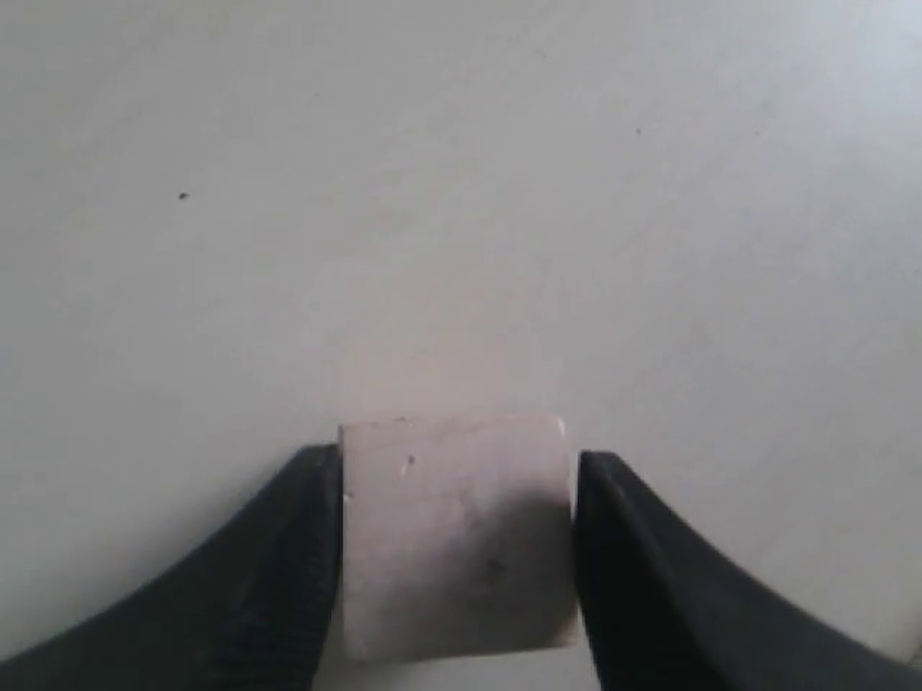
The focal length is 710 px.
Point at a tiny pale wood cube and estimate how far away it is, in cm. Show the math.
Position in the image: (491, 474)
Opposite edges: (455, 417), (460, 653)
Span in pixels = sqrt((460 - 455)^2 + (653 - 417)^2) = 236 px
Physical span ≈ 3.5 cm
Depth = focal length * physical span / span in pixels = 710 * 3.5 / 236 = 10.5 cm
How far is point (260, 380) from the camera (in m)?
0.163
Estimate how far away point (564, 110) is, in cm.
18.9
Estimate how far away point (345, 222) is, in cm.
17.3
